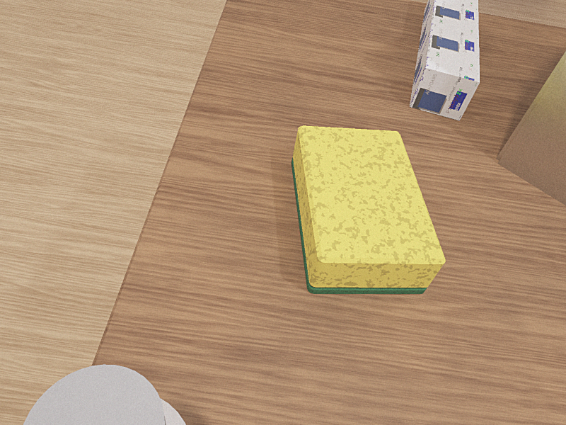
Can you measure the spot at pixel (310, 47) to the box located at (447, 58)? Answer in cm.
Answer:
12.5 centimeters
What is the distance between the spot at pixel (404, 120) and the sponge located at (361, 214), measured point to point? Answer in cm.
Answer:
15.1 centimeters
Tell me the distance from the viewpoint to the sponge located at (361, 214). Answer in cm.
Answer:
26.0 centimeters
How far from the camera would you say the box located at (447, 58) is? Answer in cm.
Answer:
37.7 centimeters
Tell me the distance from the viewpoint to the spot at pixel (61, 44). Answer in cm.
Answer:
153.9 centimeters
